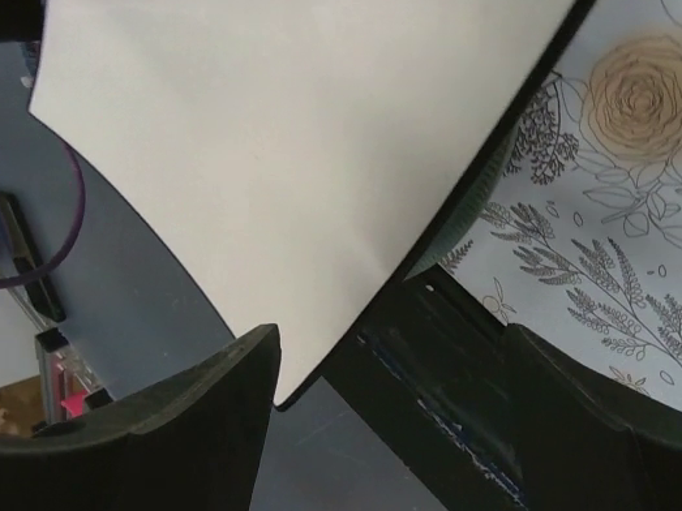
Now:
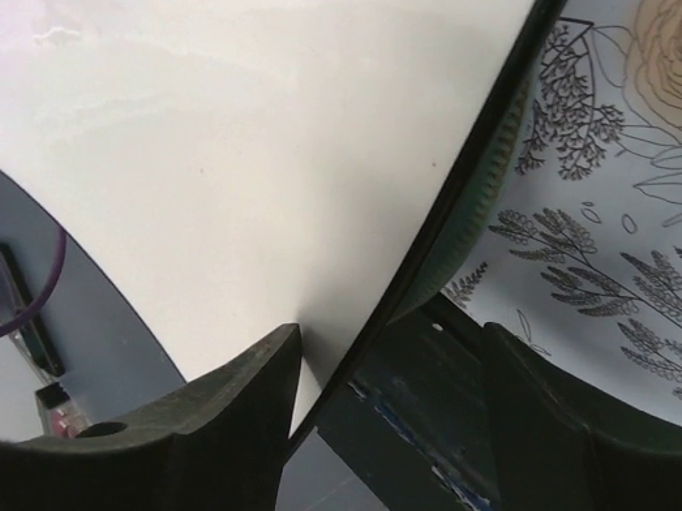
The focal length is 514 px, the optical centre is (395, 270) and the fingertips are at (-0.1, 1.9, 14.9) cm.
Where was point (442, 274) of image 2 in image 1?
[441, 251]
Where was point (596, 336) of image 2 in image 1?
[550, 299]
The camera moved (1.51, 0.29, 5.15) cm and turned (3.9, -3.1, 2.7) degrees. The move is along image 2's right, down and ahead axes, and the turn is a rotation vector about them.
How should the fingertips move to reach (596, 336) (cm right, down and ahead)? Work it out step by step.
Match in image 1: (550, 299)
Lens distortion: small
Corrected for the turn = (550, 299) rotated by (-3.9, 3.1, -2.7) degrees = (584, 327)
Shift in x = 584 - 596 = -12 px
Pixels from centre = 584 - 395 = 189 px
Depth = (focal length * move right - pixels from centre * move ahead) / shift = (514 * 1.51 - 189 * 5.15) / (-12) = (776.14 - 973.35) / (-12) = -197.21 / (-12) = 16.4 cm
Right of the camera = (x - centre x) * depth / focal length = (596 - 395) * 16.4 / 514 = 6.4 cm
Down from the camera = (y - centre y) * depth / focal length = (336 - 270) * 16.4 / 514 = 2.1 cm
From the fingertips = (right, down, depth) - fingertips = (6.4, 2.1, 16.4) - (-0.1, 1.9, 14.9) = (6.5, 0.2, 1.5) cm
Would the fingertips close on that exact spot? no
